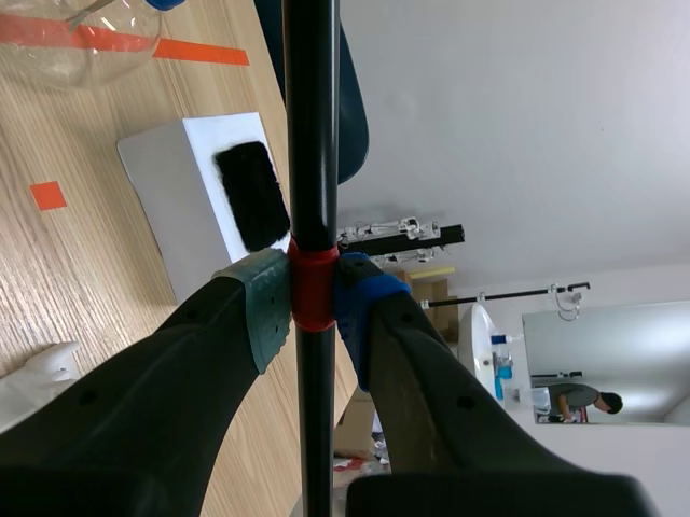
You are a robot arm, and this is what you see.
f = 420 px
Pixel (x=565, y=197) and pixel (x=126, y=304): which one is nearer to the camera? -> Pixel (x=126, y=304)
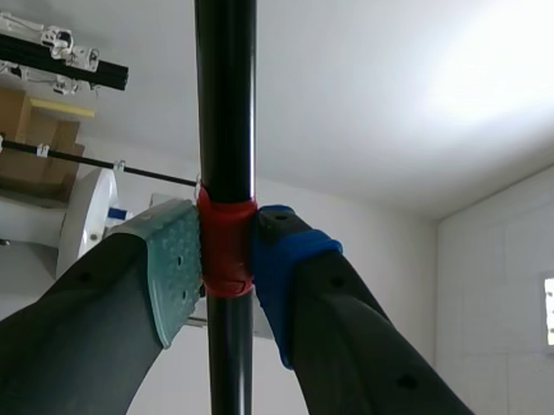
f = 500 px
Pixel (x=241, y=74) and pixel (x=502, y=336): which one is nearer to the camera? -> Pixel (x=241, y=74)
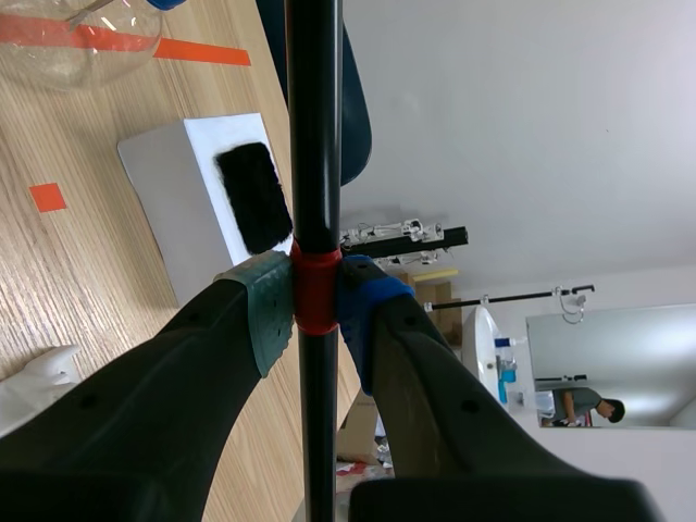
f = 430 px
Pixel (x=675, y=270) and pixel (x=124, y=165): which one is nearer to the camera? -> Pixel (x=124, y=165)
